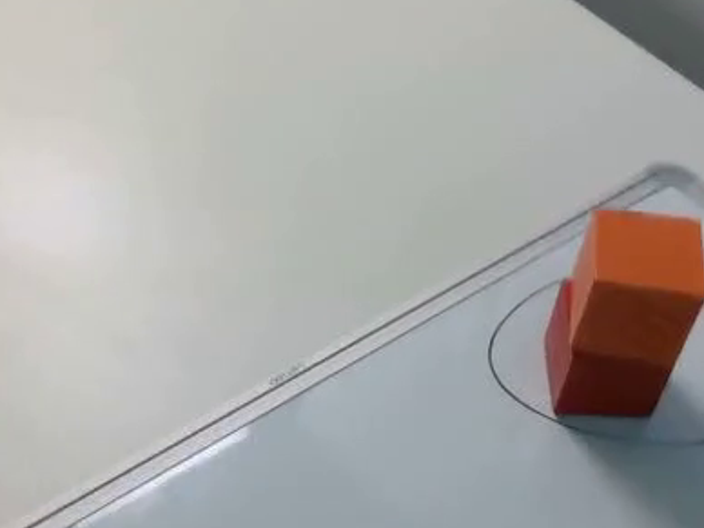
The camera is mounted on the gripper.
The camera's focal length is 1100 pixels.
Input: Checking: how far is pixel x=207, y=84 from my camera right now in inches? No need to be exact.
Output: Measured from the camera, pixel x=207, y=84 is 29 inches away.
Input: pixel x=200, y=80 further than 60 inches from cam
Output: No.
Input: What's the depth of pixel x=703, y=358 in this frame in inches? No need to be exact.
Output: The depth at pixel x=703, y=358 is 24 inches.
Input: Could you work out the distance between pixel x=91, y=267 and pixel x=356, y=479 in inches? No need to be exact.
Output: Between pixel x=91, y=267 and pixel x=356, y=479, the distance is 8 inches.
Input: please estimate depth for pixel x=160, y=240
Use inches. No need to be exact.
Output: The distance between the camera and pixel x=160, y=240 comes out to 25 inches.
